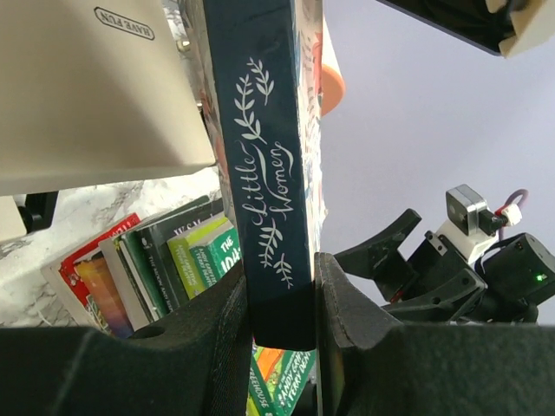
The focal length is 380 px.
Operator: Which is farther away in this picture, the surface at (x=457, y=308) or the surface at (x=545, y=100)?
Robot: surface at (x=545, y=100)
Operator: Depth-wise, the surface at (x=351, y=262) or the surface at (x=460, y=44): which comes first?
Robot: surface at (x=351, y=262)
Operator: From this vantage point, how far off is the surface at (x=276, y=386), in cm? No need to be exact. Just the number.
Robot: 36
Operator: Give the 3D distance separating the surface at (x=351, y=262) and the surface at (x=460, y=44). Use cm. No need to be exact. Just the number.
Robot: 53
Operator: What's the camera depth reading for the surface at (x=79, y=328), in cm? No need to be exact. Just the number.
Robot: 4
Operator: what is distance of the surface at (x=525, y=152) to the camera
Use cm. No need to be exact. Just the number.
Robot: 69
